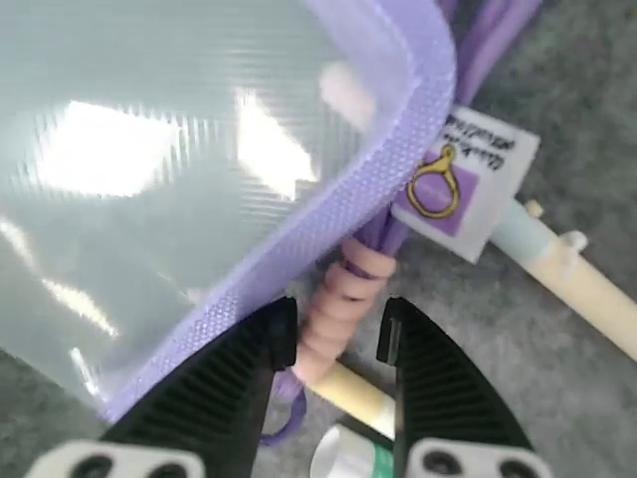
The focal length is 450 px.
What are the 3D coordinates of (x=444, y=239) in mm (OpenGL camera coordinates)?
(28, 0, -108)

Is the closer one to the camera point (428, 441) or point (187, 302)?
point (428, 441)

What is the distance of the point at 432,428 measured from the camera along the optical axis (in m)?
0.08

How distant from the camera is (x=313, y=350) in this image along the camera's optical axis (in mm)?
125

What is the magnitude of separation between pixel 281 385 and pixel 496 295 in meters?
0.07

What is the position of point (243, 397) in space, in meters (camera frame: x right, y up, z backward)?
(-0.018, -0.032, -0.092)

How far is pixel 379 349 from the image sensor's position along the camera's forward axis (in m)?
0.12

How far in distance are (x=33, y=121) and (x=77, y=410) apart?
0.09 meters

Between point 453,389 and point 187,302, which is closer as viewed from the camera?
point 453,389

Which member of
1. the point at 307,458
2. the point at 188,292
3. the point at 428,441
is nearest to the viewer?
the point at 428,441

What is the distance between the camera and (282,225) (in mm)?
124

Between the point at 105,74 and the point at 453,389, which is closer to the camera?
the point at 453,389

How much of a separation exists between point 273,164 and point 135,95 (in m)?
0.04

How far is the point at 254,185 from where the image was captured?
121 mm

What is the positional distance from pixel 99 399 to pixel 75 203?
0.06 metres

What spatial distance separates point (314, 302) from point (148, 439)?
58mm

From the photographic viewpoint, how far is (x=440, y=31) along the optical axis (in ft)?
0.32

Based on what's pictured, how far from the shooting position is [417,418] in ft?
0.28

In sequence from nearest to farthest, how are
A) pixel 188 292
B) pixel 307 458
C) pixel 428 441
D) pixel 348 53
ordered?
1. pixel 428 441
2. pixel 348 53
3. pixel 188 292
4. pixel 307 458

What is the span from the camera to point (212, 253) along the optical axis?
5.01 inches

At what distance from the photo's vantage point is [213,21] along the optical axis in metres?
0.11

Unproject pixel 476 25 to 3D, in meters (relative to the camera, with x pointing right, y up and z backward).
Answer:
(0.034, 0.050, -0.105)

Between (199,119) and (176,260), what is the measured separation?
0.04m
